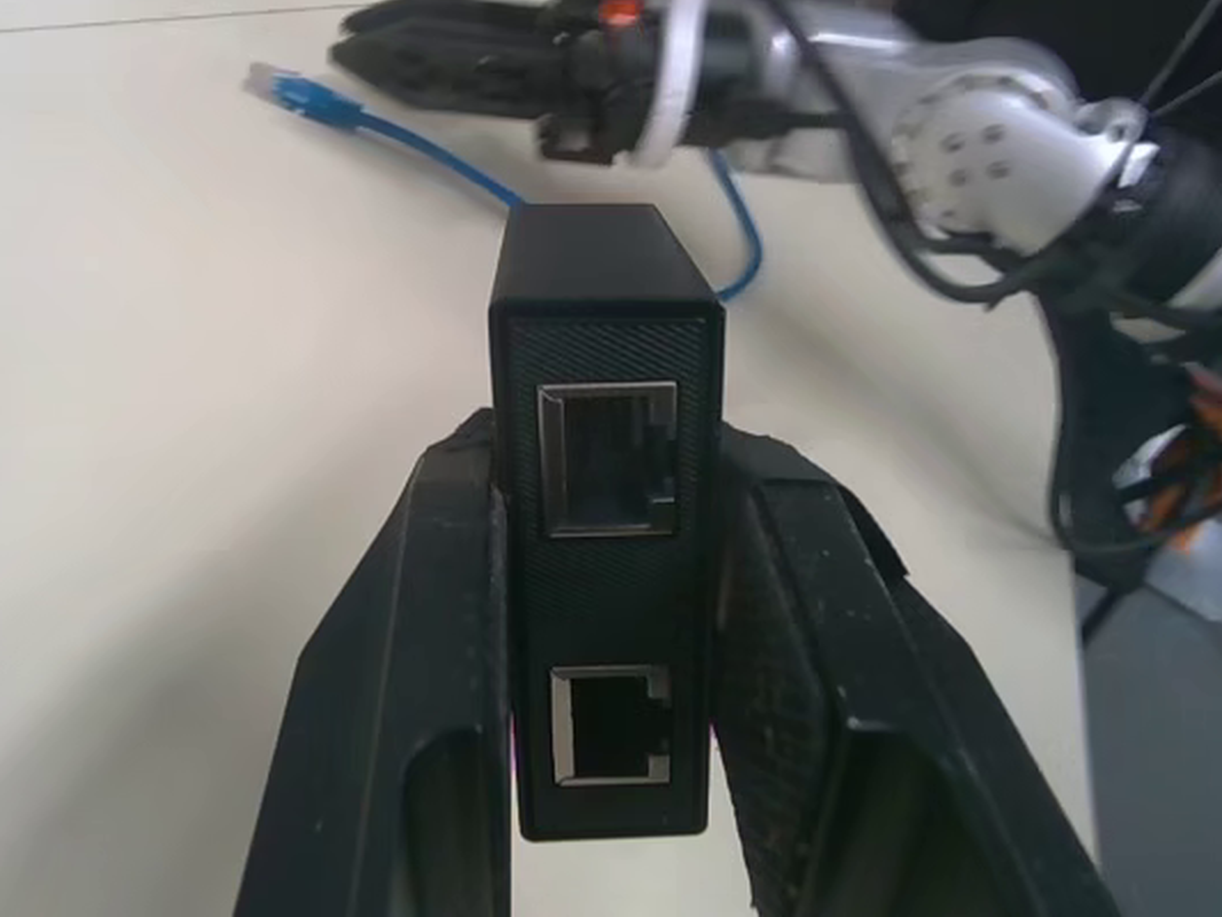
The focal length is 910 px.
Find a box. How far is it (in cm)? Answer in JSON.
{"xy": [606, 312], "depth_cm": 7.5}
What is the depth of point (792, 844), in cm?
6.5
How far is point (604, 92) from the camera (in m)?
0.299
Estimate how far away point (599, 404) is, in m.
0.077
